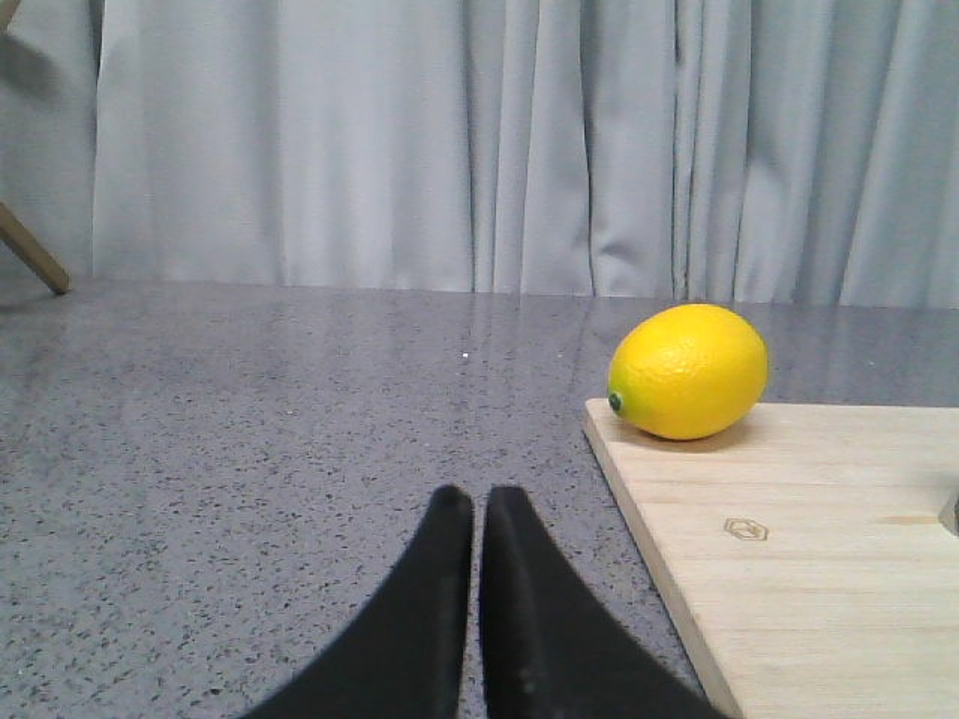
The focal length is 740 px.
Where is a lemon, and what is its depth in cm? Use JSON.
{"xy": [691, 370], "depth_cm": 35.1}
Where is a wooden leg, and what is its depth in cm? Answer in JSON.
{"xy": [18, 238], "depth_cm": 59.6}
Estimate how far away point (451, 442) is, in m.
0.406
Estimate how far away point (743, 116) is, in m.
0.711
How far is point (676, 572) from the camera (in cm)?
26.8
